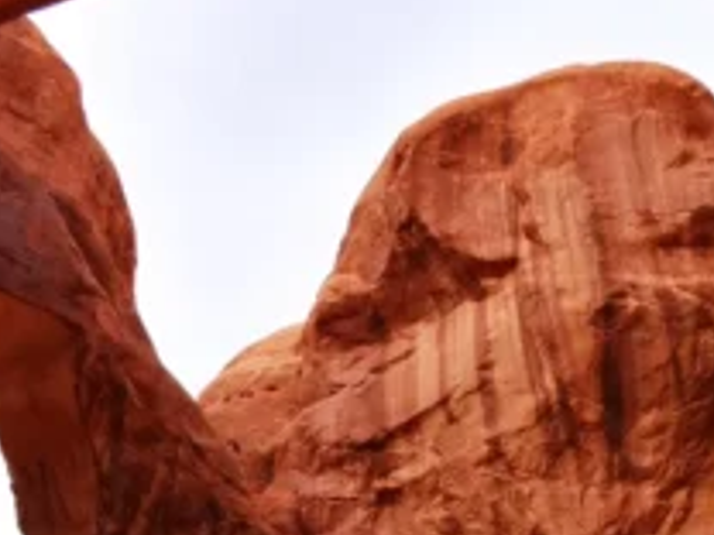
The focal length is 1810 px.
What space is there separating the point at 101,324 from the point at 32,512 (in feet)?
10.6

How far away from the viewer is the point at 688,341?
82.2 ft

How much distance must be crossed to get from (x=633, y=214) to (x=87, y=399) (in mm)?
8522

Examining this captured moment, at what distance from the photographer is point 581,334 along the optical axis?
1005 inches

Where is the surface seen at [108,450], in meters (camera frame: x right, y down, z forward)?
(-3.24, 2.40, 23.69)

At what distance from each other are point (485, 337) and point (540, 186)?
8.54 feet

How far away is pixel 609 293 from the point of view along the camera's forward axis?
25.5m

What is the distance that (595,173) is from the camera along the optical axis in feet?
89.5

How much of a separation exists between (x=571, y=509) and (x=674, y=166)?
5593 mm

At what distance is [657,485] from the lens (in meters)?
24.8

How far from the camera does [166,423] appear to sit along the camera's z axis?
78.6 ft

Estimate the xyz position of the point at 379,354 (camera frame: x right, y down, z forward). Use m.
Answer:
(0.35, 1.34, 27.59)

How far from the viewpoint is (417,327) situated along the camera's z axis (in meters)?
27.5

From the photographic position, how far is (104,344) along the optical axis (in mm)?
23255

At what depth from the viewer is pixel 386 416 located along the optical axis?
87.4ft

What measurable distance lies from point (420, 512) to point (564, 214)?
4.91 meters

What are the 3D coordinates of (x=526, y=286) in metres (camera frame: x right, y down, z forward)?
(2.48, 0.28, 26.28)

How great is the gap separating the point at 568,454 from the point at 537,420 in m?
0.66
